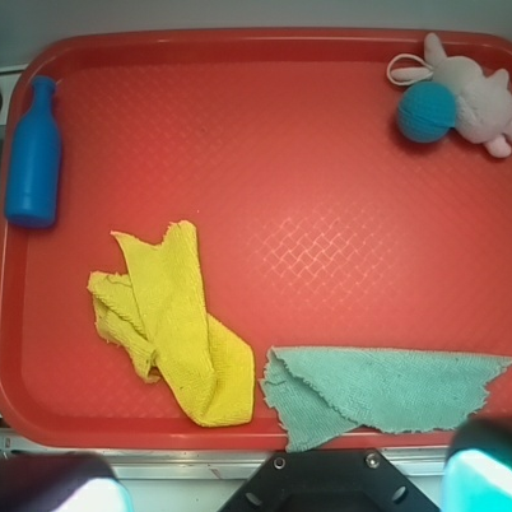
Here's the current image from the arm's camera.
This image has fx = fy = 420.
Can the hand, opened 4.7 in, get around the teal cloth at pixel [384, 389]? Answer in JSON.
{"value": true}
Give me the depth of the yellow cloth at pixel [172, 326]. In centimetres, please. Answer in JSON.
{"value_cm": 28.8}
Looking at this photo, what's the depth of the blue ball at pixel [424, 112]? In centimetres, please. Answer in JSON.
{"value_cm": 27.8}
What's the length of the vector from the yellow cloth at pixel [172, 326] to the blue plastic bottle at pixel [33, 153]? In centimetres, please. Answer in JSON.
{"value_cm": 15.8}
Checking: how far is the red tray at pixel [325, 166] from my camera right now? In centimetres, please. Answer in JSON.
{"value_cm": 31.0}
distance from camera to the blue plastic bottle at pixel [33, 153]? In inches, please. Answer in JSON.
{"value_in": 11.2}
